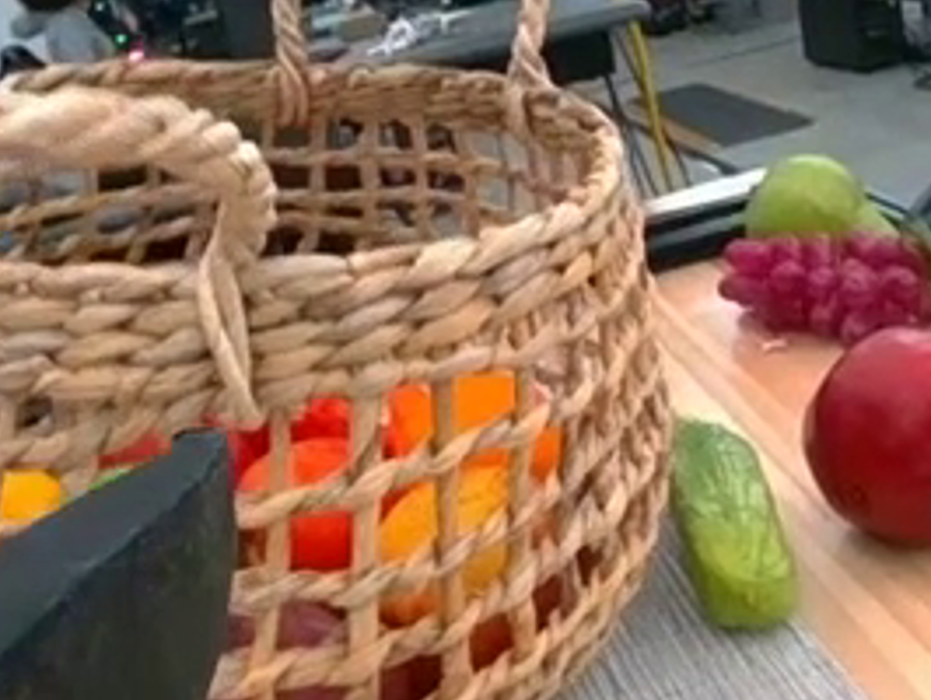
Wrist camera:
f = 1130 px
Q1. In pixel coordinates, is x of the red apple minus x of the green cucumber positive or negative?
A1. Positive

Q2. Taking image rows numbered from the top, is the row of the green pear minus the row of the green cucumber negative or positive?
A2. Negative

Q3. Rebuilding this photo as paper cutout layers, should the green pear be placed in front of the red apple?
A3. No

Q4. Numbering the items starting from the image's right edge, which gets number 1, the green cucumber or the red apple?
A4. The red apple

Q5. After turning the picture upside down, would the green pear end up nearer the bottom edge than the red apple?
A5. Yes

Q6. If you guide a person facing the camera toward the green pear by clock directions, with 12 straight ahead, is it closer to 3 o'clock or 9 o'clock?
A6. 9 o'clock

